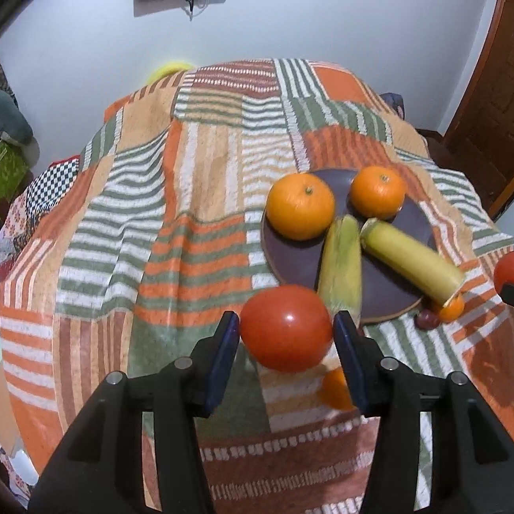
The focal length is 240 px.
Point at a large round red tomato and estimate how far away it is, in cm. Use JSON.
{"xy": [286, 324], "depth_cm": 10.1}
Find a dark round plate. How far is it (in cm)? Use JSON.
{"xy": [389, 295], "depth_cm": 21.4}
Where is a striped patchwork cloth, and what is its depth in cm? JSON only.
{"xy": [129, 268], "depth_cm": 19.2}
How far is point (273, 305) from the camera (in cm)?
10.7
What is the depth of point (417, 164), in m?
0.356
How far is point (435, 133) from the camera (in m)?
1.730
